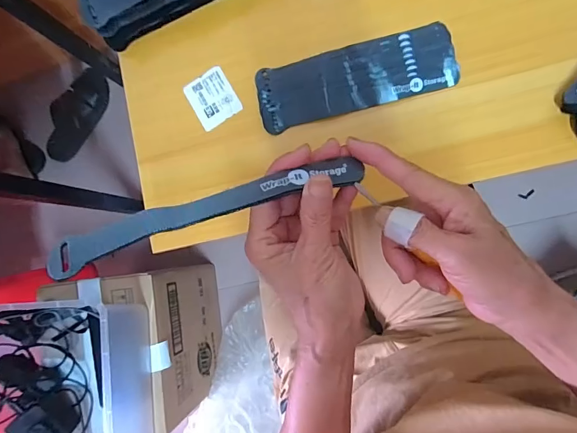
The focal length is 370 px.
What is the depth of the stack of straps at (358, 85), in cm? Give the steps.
Edge pixels: (258, 105), (455, 52)
Physical span ≈ 20.9 cm
Apparent span = sqrt((455 - 258)^2 + (105 - 52)^2) = 204 px
Distance from the camera = focal length * physical span / apparent span = 370 * 20.9 / 204 = 37.9 cm
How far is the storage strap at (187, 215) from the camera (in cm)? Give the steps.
Edge pixels: (47, 263), (358, 161)
Physical span ≈ 19.7 cm
Apparent span = sqrt((358 - 47)^2 + (263 - 161)^2) = 327 px
Distance from the camera = focal length * physical span / apparent span = 370 * 19.7 / 327 = 22.3 cm
